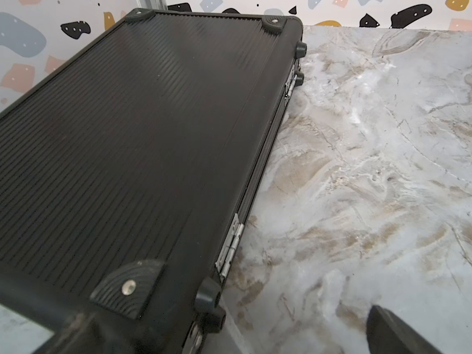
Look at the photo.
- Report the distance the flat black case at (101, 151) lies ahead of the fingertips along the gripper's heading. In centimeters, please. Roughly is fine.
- Close to 10 cm.
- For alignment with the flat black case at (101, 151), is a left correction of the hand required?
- Yep.
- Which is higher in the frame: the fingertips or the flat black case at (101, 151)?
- The flat black case at (101, 151) is higher in the frame.
